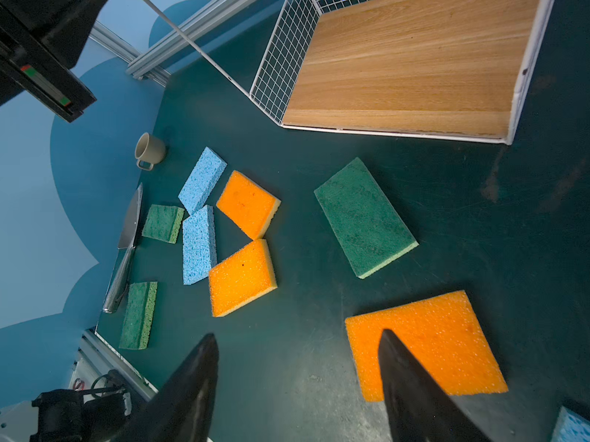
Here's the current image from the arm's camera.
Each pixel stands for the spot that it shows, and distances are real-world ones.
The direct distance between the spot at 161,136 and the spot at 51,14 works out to 59.9cm.
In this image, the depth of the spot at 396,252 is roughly 25.8cm.
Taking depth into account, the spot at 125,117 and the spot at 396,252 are 81.9cm apart.
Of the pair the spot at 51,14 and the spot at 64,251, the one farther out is the spot at 64,251.
